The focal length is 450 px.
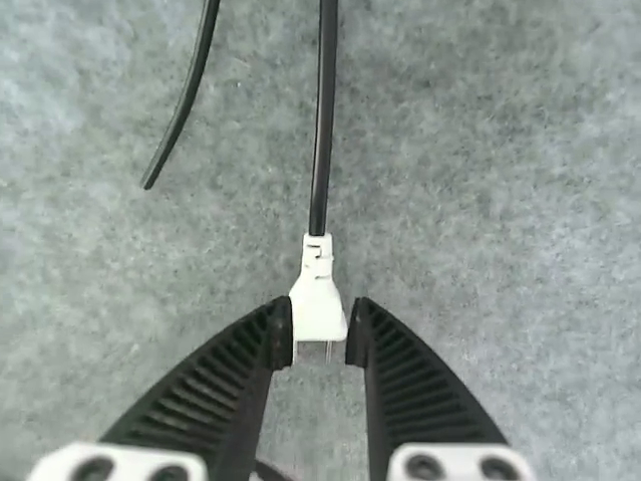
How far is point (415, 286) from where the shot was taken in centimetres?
17.1

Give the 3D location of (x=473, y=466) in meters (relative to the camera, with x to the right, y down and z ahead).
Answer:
(0.025, 0.037, 0.073)

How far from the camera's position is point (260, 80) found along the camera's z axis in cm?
14.7

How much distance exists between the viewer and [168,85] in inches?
5.75

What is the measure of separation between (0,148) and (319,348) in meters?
0.130

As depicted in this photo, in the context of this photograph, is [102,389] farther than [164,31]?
Yes

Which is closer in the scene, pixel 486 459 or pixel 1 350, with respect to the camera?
pixel 486 459

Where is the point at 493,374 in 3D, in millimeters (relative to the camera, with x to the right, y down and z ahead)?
(71, 55, 184)

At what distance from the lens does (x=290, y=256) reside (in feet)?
0.541

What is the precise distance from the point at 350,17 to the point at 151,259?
0.106 m

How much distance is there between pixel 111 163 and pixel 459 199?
0.120m

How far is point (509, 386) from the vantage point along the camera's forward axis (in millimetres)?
187

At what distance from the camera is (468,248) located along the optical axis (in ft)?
0.550

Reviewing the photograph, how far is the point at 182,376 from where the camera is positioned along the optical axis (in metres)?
0.094

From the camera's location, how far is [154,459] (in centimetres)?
7.3

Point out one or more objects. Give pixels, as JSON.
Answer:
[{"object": "small white plug", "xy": [319, 290]}]

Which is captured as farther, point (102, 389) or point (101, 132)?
point (102, 389)

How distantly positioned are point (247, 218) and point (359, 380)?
0.263ft
